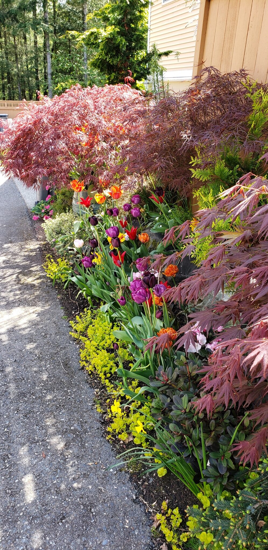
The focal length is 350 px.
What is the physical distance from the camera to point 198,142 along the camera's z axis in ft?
8.14

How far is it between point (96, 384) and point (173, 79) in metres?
8.32

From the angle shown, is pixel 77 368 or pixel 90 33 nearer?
pixel 77 368

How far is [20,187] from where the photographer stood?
8867 mm

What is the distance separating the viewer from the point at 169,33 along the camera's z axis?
30.0 ft

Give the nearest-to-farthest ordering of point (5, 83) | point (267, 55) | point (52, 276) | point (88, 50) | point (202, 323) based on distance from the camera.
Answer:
point (202, 323) → point (267, 55) → point (52, 276) → point (88, 50) → point (5, 83)

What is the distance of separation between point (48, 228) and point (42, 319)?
186cm

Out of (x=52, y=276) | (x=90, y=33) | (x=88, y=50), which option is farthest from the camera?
(x=88, y=50)

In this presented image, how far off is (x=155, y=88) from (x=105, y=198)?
2.66 m

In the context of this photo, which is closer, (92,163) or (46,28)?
(92,163)

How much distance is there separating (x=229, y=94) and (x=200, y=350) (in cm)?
190

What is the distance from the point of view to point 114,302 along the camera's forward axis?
3055 mm

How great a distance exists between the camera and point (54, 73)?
934 inches

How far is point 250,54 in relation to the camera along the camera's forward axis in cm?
276

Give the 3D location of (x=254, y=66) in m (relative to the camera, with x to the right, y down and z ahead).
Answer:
(0.93, -1.62, 2.72)

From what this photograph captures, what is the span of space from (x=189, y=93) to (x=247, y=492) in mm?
2699

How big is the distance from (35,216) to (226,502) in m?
5.37

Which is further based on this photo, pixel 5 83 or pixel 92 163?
pixel 5 83

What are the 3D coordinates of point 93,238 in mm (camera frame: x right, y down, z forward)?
(-412, -371, 3604)

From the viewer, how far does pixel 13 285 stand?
12.9 feet

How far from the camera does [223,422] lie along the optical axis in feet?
5.43

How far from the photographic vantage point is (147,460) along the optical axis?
1.92 meters

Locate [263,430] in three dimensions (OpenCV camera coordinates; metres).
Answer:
(0.42, 0.51, 1.16)
